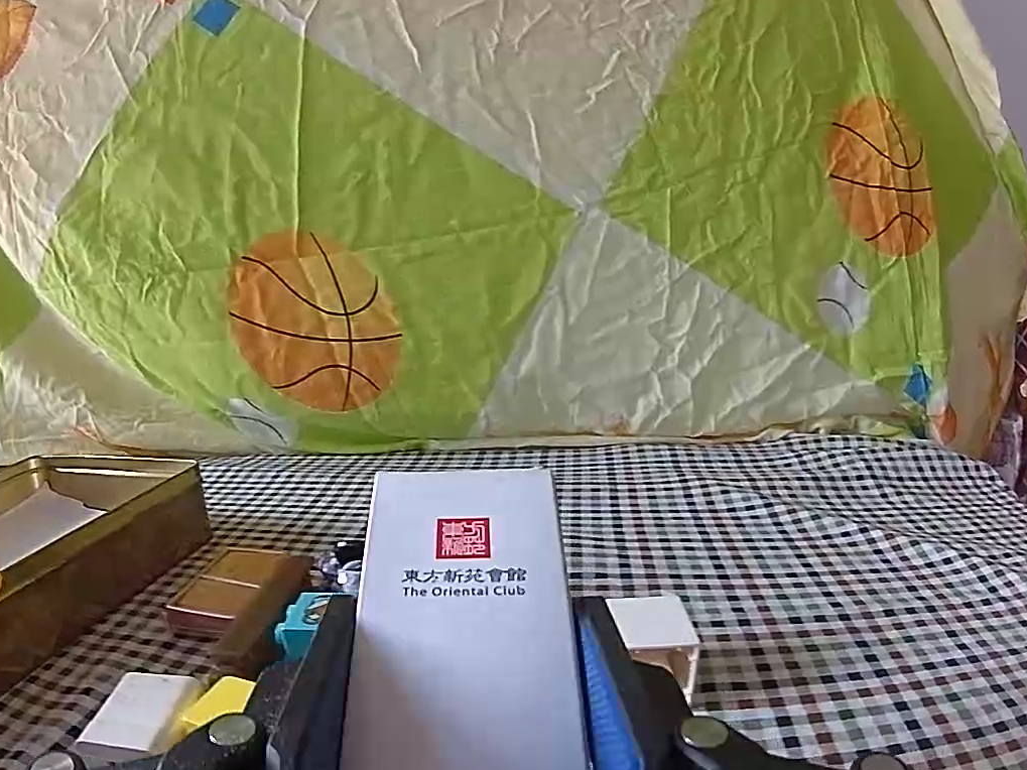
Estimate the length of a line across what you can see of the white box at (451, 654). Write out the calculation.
Real size ≈ 3.9 cm
Edge pixels: (353, 656), (576, 653)
Size in pixels = sqrt((576 - 353)^2 + (656 - 653)^2) = 223 px
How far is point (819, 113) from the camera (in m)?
0.443
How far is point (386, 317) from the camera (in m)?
0.510
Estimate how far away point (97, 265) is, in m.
0.500
